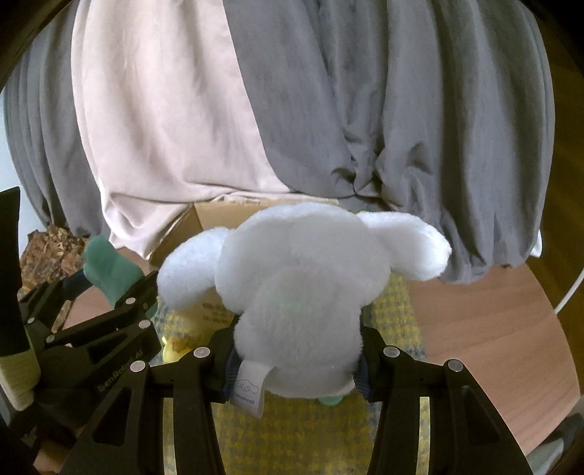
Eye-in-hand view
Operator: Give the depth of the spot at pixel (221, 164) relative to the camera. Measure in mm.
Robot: 429mm
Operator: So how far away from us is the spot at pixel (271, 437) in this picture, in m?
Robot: 0.202m
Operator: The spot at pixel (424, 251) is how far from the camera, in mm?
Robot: 94mm
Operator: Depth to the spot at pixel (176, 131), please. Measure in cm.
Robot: 36.6cm
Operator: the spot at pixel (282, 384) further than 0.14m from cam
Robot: no
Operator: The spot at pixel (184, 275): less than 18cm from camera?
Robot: yes
